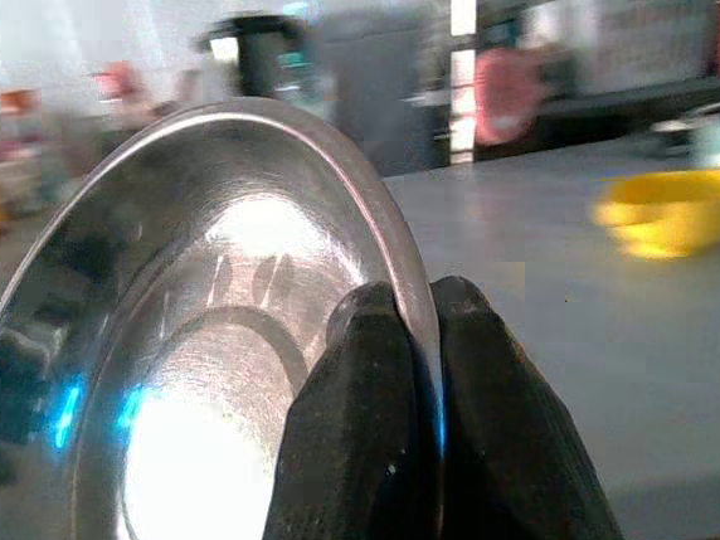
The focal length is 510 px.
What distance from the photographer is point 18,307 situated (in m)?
0.162

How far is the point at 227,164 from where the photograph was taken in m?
0.142

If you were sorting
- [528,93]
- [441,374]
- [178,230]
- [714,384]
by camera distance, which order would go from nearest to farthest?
[441,374] < [178,230] < [714,384] < [528,93]

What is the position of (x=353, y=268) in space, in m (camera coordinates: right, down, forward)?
(-0.002, 0.000, 0.121)

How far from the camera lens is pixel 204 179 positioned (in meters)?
0.150

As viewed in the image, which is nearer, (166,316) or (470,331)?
(470,331)

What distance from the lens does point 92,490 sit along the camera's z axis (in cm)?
16.1

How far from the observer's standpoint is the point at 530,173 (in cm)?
84.2

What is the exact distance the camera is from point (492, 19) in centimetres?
102.6

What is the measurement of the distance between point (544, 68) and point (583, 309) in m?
0.673

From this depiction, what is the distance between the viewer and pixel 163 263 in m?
0.169

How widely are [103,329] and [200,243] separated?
46 mm

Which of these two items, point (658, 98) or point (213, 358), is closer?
point (213, 358)

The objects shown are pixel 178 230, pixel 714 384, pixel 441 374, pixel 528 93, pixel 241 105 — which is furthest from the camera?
pixel 528 93

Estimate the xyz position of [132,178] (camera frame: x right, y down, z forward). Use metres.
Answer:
(-0.068, -0.027, 0.152)

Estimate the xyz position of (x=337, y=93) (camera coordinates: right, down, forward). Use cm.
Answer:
(-4.5, -36.0, 104.4)

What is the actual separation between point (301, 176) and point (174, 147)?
0.043m

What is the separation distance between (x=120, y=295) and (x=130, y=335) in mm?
14

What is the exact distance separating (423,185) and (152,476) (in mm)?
789

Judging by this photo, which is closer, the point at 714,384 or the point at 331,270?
the point at 331,270

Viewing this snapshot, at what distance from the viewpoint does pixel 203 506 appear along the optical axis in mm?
135

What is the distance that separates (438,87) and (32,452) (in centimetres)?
99.5

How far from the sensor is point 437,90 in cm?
103.1
